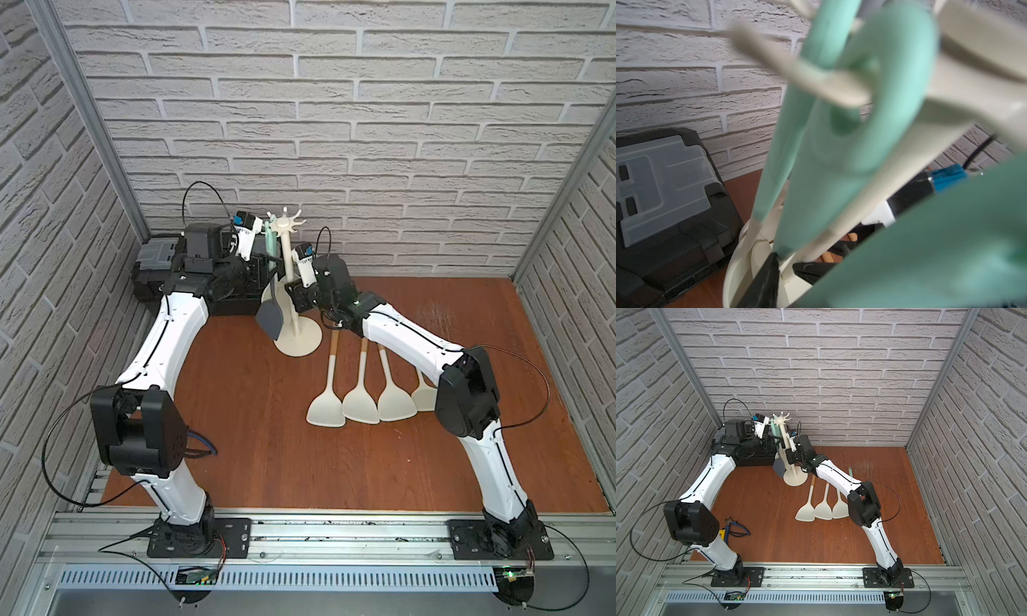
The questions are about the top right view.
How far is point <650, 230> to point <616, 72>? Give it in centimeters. 19
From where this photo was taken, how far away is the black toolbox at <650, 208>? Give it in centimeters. 19
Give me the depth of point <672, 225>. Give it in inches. 7
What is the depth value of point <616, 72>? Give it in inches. 8
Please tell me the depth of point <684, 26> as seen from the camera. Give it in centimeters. 22
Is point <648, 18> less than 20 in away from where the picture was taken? Yes
